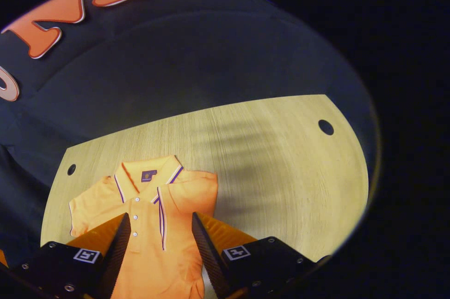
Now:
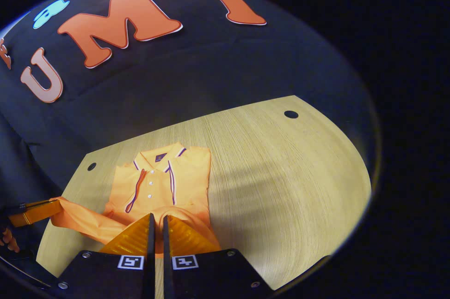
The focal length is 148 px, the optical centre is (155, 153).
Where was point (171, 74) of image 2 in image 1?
[162, 50]
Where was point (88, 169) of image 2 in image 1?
[68, 173]
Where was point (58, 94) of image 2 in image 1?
[16, 92]
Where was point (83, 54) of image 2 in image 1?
[26, 44]
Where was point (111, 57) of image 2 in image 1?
[62, 38]
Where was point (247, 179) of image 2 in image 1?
[257, 234]
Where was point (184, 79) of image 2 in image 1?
[183, 56]
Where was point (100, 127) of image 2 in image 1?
[73, 122]
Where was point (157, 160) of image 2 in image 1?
[143, 179]
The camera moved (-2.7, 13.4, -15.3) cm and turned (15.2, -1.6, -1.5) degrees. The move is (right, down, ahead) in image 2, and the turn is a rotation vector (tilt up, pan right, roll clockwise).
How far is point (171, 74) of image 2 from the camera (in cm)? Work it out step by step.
Match in image 1: (162, 50)
Lens distortion: too large to triangulate
Depth ≈ 42.0 cm
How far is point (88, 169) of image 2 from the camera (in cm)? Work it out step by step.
Match in image 1: (68, 173)
Lens distortion: too large to triangulate
Depth ≈ 65.0 cm
